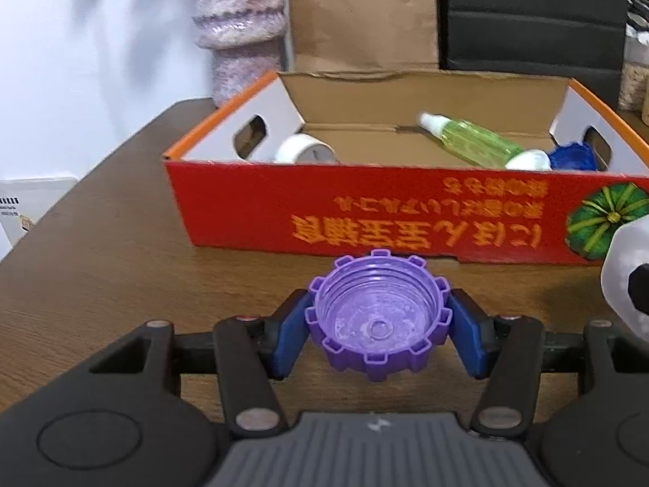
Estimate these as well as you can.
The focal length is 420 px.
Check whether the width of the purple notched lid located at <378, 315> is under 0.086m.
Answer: yes
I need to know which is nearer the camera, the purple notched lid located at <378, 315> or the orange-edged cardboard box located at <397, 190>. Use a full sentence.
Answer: Of the purple notched lid located at <378, 315> and the orange-edged cardboard box located at <397, 190>, nearest the camera position is the purple notched lid.
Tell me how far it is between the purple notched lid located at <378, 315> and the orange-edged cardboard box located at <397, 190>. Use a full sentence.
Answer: In the real scene, the purple notched lid located at <378, 315> and the orange-edged cardboard box located at <397, 190> are separated by 99mm, point to point.
